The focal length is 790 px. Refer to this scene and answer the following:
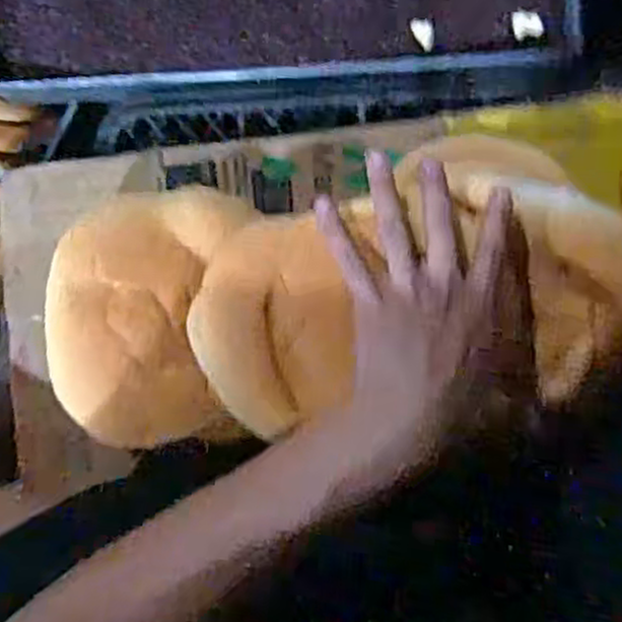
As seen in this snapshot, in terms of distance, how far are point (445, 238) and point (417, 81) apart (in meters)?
0.18

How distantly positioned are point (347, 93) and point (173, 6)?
15.9 centimetres

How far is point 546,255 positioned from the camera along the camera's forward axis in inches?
18.74

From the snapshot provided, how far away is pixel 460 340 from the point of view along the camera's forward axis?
1.382ft

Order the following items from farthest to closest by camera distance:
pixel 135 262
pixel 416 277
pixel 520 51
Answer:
pixel 520 51, pixel 135 262, pixel 416 277

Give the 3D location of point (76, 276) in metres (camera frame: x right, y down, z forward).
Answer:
(-0.146, -0.022, 0.486)

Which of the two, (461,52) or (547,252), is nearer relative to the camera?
(547,252)

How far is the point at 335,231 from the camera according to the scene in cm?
44.5

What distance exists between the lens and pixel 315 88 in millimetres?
585

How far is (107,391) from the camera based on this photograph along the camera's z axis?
492 mm

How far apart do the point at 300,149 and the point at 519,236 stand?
0.18m

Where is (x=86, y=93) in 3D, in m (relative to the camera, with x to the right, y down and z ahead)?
(-0.176, -0.170, 0.592)

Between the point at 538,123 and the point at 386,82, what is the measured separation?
113 mm

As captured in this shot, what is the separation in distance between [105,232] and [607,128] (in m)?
0.34

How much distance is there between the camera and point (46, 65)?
60.2 centimetres

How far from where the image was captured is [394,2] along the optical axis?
0.57 m

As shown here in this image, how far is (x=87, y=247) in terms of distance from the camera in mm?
487

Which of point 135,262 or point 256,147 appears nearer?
point 135,262

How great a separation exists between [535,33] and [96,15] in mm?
344

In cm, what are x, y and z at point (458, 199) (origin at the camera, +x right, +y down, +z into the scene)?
(9.0, -7.0, 49.0)

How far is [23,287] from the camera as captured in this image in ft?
1.89

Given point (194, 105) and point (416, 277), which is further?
point (194, 105)

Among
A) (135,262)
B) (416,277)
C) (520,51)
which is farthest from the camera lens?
(520,51)
